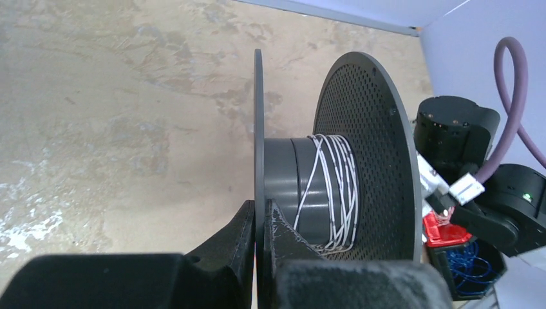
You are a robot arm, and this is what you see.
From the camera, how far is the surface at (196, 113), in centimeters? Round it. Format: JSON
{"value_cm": 42}

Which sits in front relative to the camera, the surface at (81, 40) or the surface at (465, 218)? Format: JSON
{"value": "surface at (465, 218)"}

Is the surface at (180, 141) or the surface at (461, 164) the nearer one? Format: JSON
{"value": "surface at (461, 164)"}

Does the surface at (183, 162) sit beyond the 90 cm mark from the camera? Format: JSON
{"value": false}

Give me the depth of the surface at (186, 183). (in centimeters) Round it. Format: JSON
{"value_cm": 40}

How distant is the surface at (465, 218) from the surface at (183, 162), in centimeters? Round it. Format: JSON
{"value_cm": 35}

